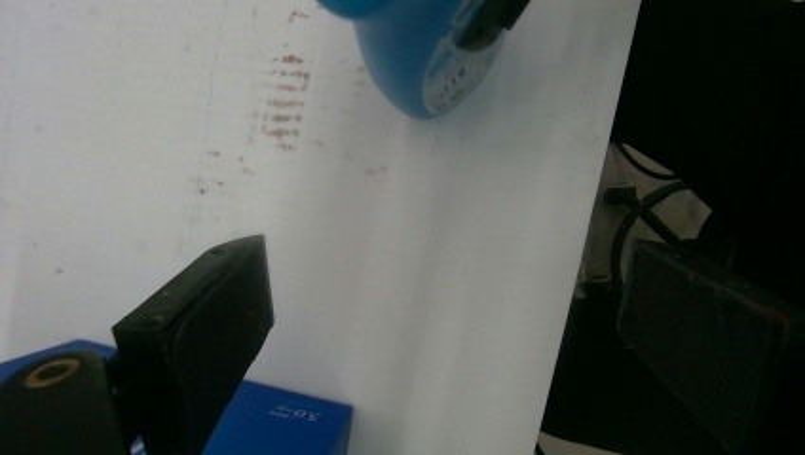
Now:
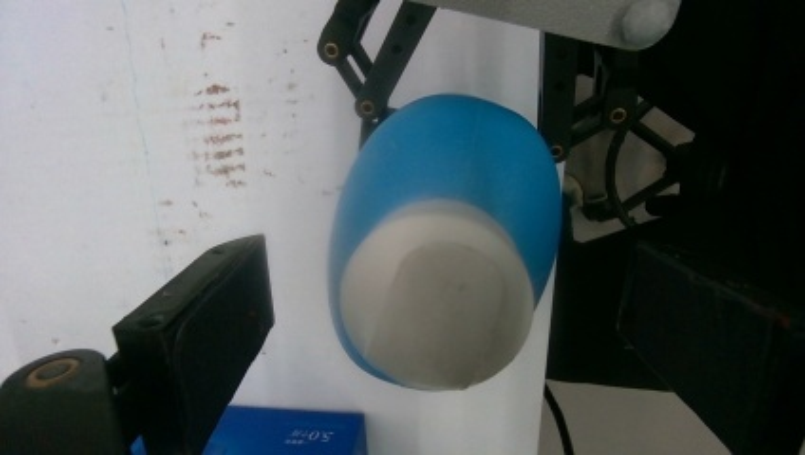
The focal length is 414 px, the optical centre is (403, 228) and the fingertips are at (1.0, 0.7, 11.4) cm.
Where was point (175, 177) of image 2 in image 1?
[230, 130]
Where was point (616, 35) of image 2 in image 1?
out of view
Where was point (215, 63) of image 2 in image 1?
[297, 37]
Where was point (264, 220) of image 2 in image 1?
[303, 188]
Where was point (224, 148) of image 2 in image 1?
[284, 113]
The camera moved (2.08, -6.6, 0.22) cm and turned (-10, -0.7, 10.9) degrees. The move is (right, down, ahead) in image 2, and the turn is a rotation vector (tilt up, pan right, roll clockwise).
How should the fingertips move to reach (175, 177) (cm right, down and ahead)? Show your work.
In image 1: (230, 130)
Lens distortion: small
Without the rotation = (230, 130) rotated by (10, 0.7, -10.9) degrees = (204, 88)
Disparity in y = 88 - 177 = -89 px
Pixels from centre = 88 - 228 = -140 px
Depth = (focal length * move down - pixels from centre * move ahead) / disparity = (414 * (-6.6) - (-140) * 0.22) / (-89) = (-2732.4 - (-30.8)) / (-89) = -2701.6 / (-89) = 30.4 cm
Right of the camera = (x - centre x) * depth / focal length = (175 - 403) * 30.4 / 414 = -16.7 cm
Down from the camera = (y - centre y) * depth / focal length = (177 - 228) * 30.4 / 414 = -3.7 cm
Offset = (right, down, depth) - fingertips = (-16.7, -3.7, 30.4) - (1.0, 0.7, 11.4) = (-17.7, -4.4, 19.0) cm
Is that point where the fingertips would close? no
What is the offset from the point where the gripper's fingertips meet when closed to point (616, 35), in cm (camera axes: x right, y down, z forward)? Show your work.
In image 1: out of view, so can't triangulate
Depth ~ 12.0 cm
Right of the camera = (x - centre x) * depth / focal length = (616 - 403) * 12.0 / 414 = 6.2 cm
Down from the camera = (y - centre y) * depth / focal length = (35 - 228) * 12.0 / 414 = -5.6 cm
Offset = (right, down, depth) - fingertips = (6.2, -5.6, 12.0) - (1.0, 0.7, 11.4) = (5.2, -6.3, 0.6) cm
Is that point where the fingertips would close? no
